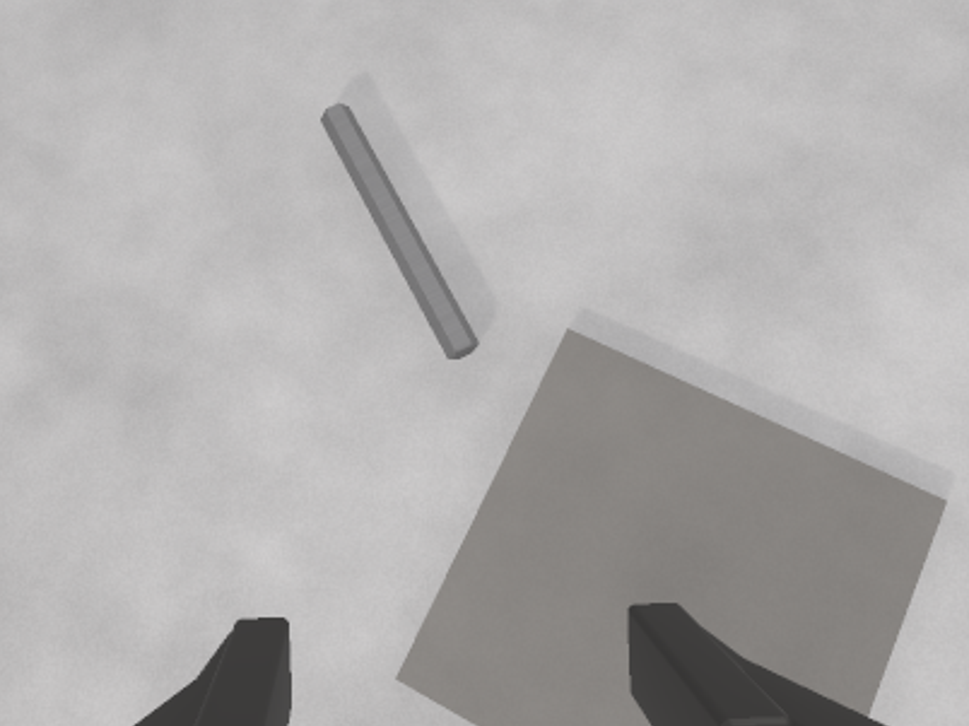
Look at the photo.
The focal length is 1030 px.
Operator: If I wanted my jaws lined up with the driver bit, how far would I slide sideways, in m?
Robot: left: 0.004m
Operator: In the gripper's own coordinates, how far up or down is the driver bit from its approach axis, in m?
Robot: up: 0.062m
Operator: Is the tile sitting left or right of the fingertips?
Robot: right
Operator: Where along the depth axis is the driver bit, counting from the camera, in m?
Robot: 0.260m
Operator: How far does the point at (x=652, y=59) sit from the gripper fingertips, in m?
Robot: 0.190m
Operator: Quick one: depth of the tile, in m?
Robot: 0.232m
